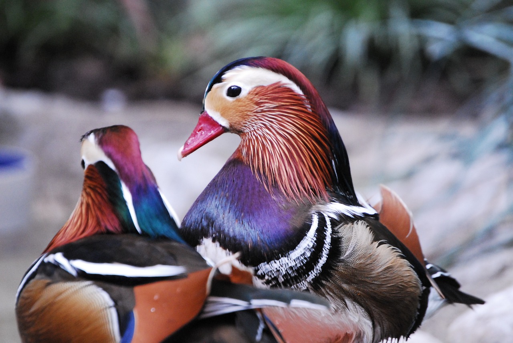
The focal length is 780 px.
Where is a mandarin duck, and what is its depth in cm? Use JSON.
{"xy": [299, 208], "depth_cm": 49.2}
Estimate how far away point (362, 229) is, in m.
0.490
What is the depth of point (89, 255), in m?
0.483
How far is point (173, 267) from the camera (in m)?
0.468
